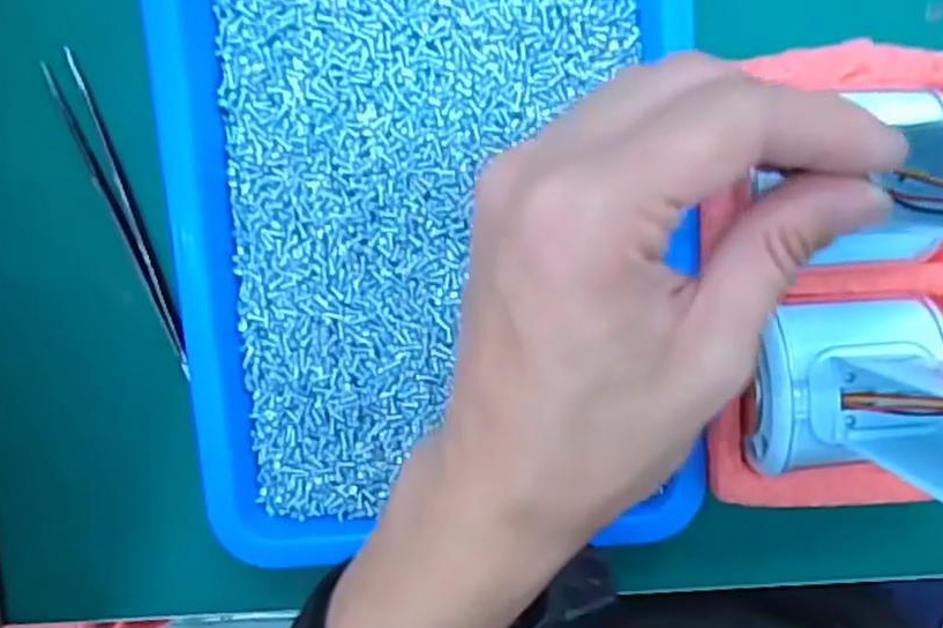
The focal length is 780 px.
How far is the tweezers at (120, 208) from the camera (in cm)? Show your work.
Opposite edges: (43, 61), (188, 370)
True size across the view ≈ 12.1 cm
Apparent size = √((188 - 43)² + (370 - 61)²) = 341 px
Depth = focal length · true size / apparent size = 780 · 12.1 / 341 = 27.7 cm
